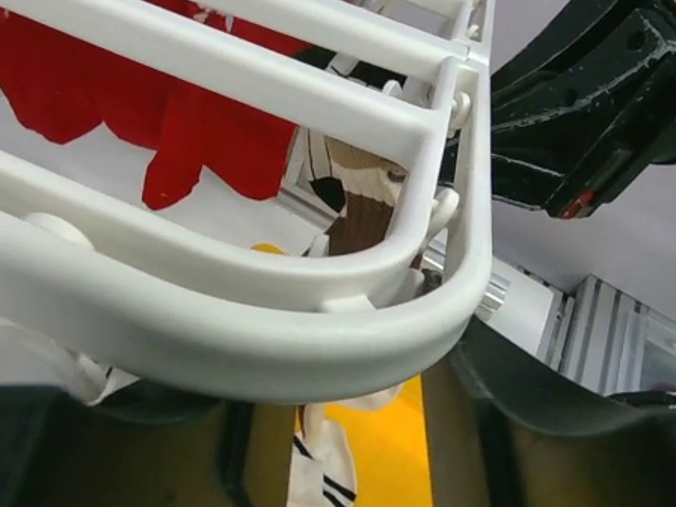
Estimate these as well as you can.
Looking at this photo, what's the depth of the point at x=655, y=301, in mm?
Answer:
763mm, roughly.
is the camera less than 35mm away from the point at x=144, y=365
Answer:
No
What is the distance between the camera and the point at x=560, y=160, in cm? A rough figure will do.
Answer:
26cm.
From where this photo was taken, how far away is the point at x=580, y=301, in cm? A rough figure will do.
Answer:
Depth: 76cm.
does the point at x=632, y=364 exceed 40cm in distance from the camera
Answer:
Yes
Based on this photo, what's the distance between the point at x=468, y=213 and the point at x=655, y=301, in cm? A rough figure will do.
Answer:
Roughly 76cm.
